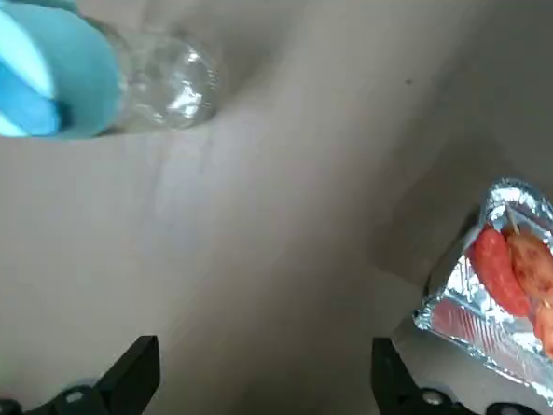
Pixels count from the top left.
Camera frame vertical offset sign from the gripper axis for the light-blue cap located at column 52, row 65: up
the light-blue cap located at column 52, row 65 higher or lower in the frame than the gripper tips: higher
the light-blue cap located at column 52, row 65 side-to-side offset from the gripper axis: 9.6 centimeters left
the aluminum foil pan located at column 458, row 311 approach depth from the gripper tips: 21.8 centimeters
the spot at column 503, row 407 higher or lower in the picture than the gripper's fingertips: lower
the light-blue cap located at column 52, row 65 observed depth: 15.9 centimeters
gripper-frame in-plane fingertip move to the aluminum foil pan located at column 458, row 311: 18.4 centimeters right / 6.7 centimeters down
